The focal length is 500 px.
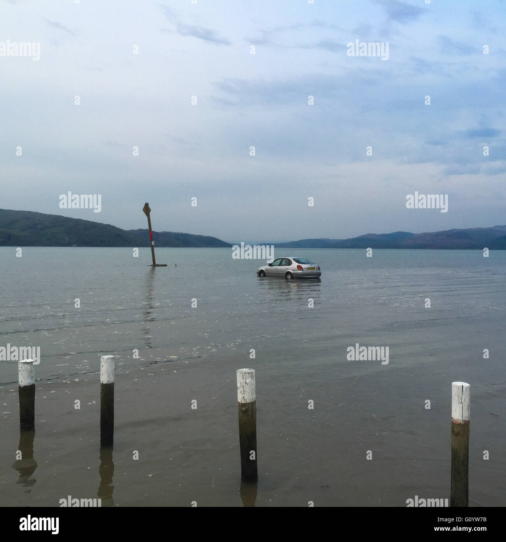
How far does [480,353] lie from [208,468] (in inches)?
334

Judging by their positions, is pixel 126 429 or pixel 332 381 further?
pixel 332 381

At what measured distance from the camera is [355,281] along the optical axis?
3753 centimetres

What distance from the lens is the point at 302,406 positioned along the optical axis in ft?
26.2

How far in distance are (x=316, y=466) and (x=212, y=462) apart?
4.03 feet

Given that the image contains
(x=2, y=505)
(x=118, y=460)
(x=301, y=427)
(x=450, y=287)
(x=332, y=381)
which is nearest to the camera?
(x=2, y=505)

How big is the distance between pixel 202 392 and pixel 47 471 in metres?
3.41

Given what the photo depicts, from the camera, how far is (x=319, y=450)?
6348 millimetres

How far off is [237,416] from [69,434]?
2412 mm

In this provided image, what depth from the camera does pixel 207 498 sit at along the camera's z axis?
204 inches

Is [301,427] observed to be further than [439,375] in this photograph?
No

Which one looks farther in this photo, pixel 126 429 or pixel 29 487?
pixel 126 429

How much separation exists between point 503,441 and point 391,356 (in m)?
5.01

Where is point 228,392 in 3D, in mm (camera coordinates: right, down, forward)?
(-426, 2119, 8805)

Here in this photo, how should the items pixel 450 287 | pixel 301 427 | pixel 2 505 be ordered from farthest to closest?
pixel 450 287, pixel 301 427, pixel 2 505

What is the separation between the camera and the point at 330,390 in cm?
882

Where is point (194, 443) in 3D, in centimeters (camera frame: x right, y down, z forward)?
(-76, 225, 657)

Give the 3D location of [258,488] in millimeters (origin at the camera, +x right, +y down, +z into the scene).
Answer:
(56, 2332, 5398)

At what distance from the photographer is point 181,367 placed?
10.5 meters

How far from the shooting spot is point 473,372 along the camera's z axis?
1007 centimetres

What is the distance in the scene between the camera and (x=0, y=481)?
213 inches

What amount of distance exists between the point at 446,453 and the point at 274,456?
7.02ft

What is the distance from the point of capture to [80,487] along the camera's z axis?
5.34 metres
